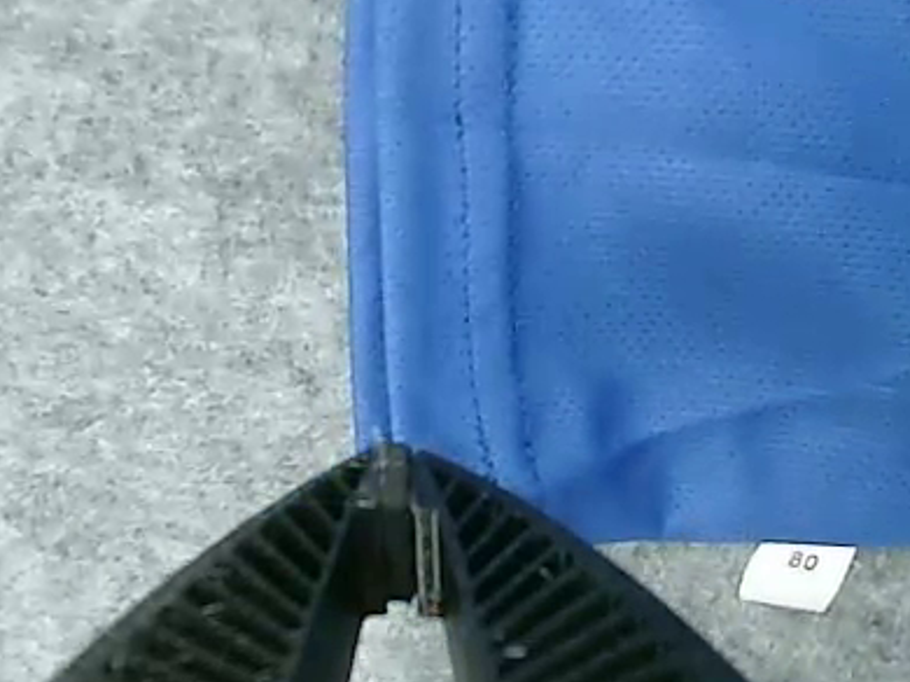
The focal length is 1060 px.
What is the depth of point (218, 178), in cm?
15.8
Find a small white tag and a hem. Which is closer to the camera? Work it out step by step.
Small white tag: at (801, 573), depth ≈ 16.5 cm
Hem: at (432, 211), depth ≈ 14.3 cm
Depths: 14.3 < 16.5
Answer: hem
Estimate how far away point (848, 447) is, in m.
0.156
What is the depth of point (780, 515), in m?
0.159
